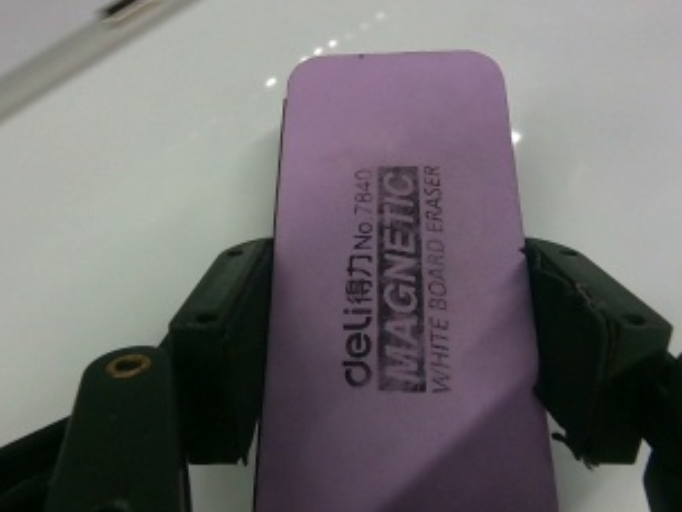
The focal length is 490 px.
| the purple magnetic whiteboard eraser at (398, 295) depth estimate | 0.09 metres |
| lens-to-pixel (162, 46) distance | 0.16 metres |
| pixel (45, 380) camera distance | 0.13 metres |
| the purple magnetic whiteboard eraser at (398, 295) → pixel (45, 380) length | 0.10 metres |
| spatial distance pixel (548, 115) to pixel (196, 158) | 0.10 metres |
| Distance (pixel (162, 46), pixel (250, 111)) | 0.04 metres |
